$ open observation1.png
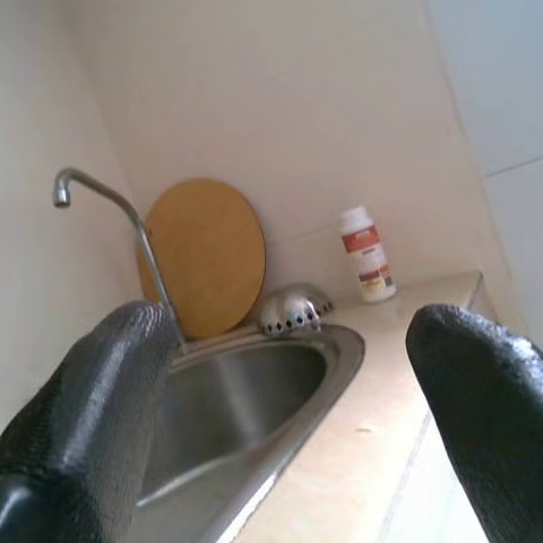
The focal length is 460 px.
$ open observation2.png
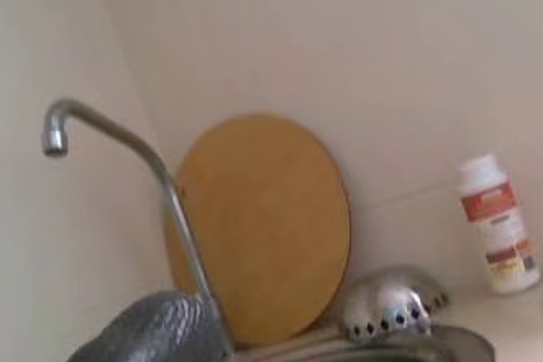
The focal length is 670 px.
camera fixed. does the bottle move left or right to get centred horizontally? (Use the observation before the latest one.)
Left.
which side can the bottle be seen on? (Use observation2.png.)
Right.
